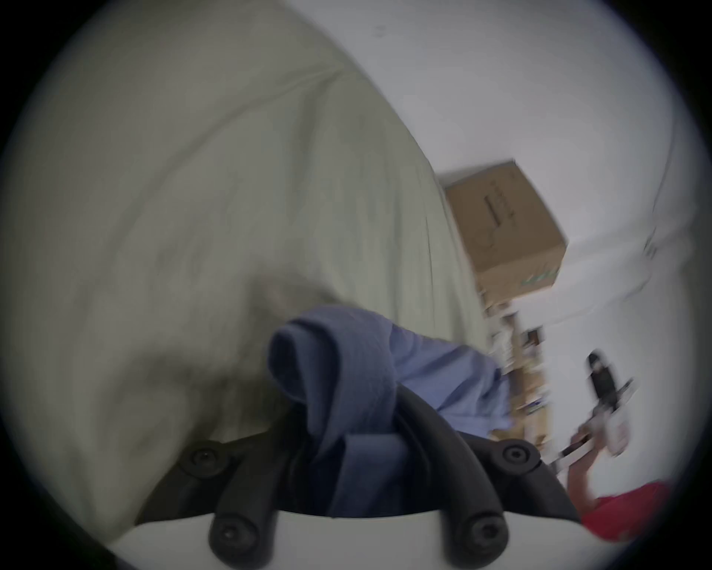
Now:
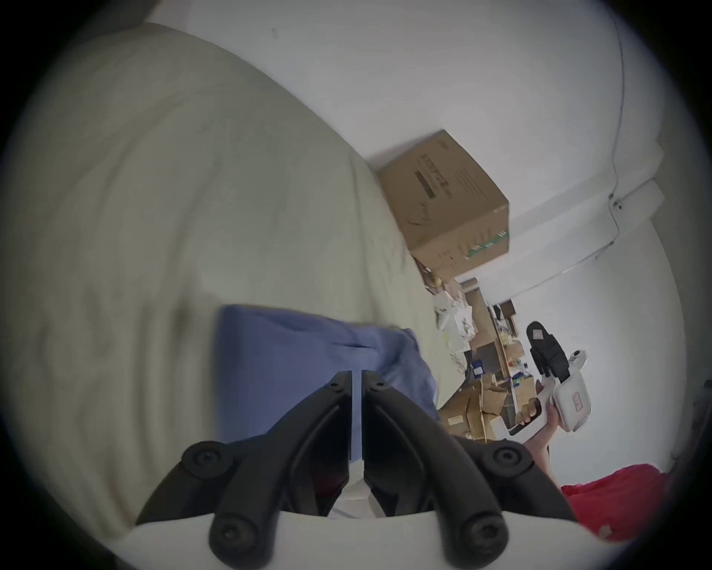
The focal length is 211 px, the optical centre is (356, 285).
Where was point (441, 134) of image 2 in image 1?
[511, 164]
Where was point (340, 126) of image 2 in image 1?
[419, 139]
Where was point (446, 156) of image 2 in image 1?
[514, 186]
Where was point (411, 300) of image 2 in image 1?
[477, 324]
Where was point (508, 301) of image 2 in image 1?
[540, 331]
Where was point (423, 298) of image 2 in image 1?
[482, 322]
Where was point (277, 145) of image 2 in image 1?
[394, 157]
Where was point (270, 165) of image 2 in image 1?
[397, 181]
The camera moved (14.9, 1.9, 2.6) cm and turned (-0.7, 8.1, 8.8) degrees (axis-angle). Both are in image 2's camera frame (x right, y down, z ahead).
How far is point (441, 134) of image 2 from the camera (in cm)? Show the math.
In image 1: (511, 164)
Lens distortion: too large to triangulate
Depth by eye ≈ 92.9 cm
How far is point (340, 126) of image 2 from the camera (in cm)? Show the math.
In image 1: (419, 139)
Lens distortion: too large to triangulate
Depth by eye ≈ 84.3 cm
